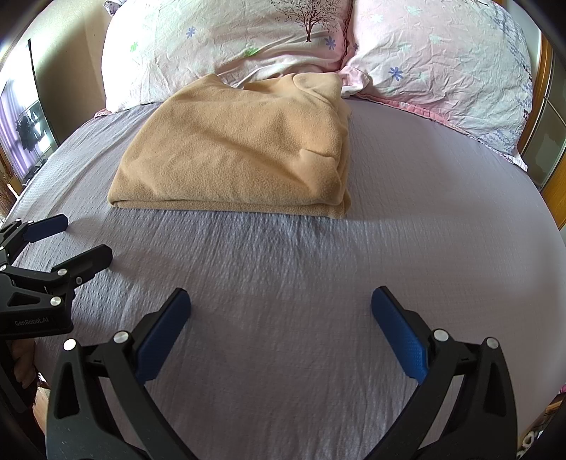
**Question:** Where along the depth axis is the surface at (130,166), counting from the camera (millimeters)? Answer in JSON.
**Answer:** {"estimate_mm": 145}

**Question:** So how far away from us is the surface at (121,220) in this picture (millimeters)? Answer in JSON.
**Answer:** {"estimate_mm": 151}

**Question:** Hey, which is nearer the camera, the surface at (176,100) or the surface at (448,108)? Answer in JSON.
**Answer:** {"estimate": "surface at (176,100)"}

